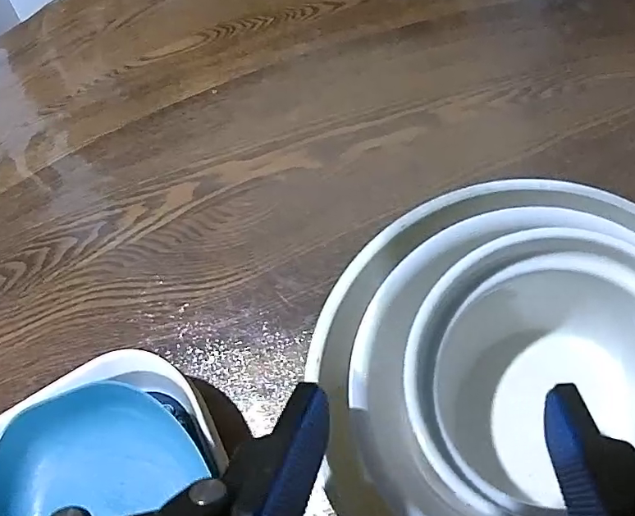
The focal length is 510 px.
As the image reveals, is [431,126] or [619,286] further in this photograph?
[431,126]

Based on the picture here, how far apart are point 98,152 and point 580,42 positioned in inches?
12.94

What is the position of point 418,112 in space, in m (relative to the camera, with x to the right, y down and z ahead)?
(0.054, -0.081, 0.269)

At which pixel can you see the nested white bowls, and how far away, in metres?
[527,388], 0.157 metres

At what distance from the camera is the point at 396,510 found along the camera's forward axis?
120 mm

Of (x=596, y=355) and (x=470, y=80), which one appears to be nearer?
(x=596, y=355)

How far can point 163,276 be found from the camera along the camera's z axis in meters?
0.25

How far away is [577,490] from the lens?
0.08m

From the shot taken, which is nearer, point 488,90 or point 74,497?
point 74,497

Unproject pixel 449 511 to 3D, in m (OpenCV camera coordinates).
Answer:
(0.032, 0.067, 0.117)

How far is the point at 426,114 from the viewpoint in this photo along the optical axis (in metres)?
0.27

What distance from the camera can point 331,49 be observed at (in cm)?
31.5

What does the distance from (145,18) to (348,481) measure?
16.79 inches

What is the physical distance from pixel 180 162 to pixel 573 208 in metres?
0.22

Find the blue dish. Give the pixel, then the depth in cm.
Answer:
[100, 470], 18.8 cm

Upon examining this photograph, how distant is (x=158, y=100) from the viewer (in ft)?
1.07

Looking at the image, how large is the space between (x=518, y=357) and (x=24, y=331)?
25.8 cm

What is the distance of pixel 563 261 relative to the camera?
0.15m

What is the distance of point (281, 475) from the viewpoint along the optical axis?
3.42 inches
